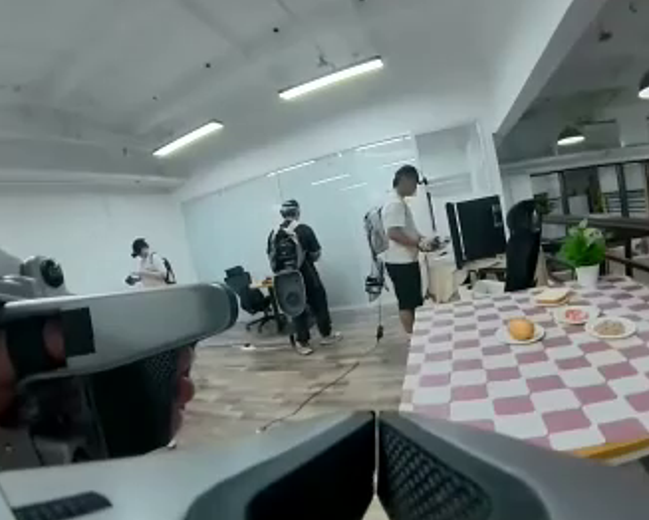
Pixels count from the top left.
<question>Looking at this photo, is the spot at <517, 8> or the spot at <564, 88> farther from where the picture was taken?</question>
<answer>spot at <564, 88></answer>
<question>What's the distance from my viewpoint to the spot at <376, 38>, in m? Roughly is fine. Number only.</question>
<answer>3.4</answer>
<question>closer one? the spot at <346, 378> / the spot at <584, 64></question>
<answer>spot at <346, 378></answer>
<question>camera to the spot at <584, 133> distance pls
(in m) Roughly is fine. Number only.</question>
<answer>4.0</answer>
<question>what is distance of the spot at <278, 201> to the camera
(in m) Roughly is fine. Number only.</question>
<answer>4.8</answer>
